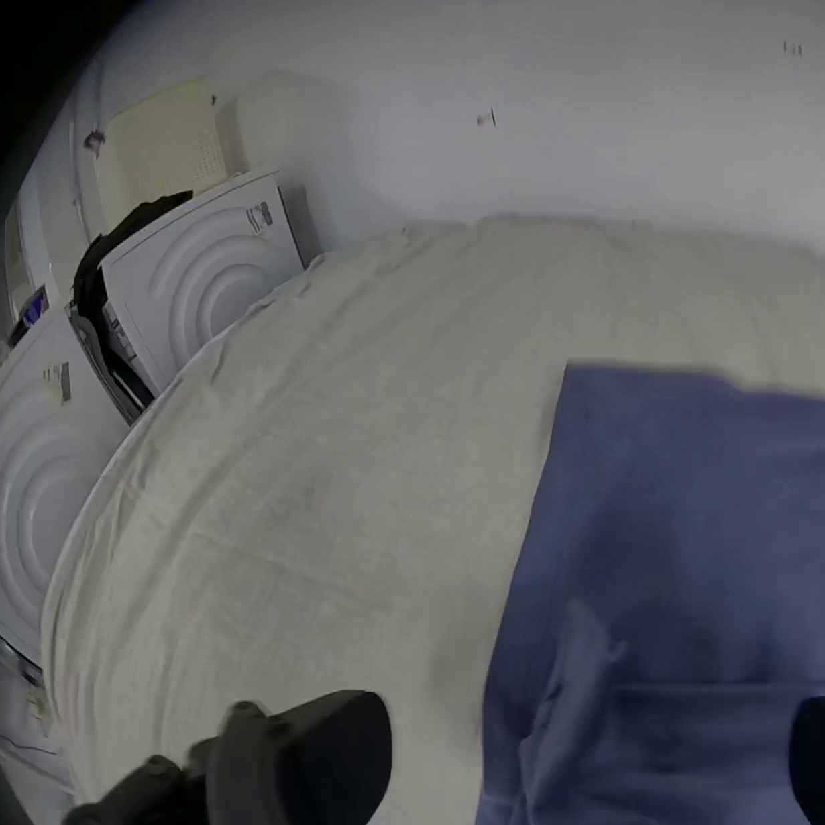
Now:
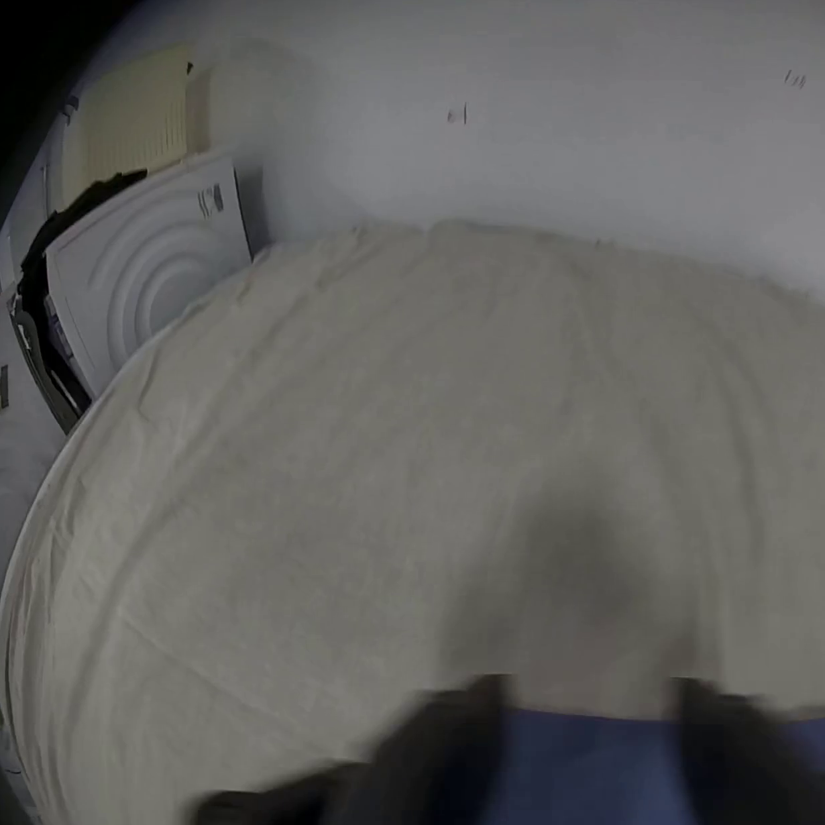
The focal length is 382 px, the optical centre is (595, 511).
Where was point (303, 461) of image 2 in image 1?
[380, 387]
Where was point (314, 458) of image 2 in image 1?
[391, 384]
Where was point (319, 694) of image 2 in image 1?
[384, 552]
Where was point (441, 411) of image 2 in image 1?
[504, 343]
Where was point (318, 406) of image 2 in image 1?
[392, 351]
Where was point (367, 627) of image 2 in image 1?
[436, 493]
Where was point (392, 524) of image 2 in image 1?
[462, 419]
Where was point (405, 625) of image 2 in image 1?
[472, 488]
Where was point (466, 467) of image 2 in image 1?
[528, 377]
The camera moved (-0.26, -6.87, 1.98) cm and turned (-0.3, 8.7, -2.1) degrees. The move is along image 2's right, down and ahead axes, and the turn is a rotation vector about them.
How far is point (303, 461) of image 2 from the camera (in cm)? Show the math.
In image 1: (380, 387)
Lens distortion: too large to triangulate
Depth ≈ 20.4 cm
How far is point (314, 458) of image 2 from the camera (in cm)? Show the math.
In image 1: (391, 384)
Lens distortion: too large to triangulate
Depth ≈ 20.6 cm
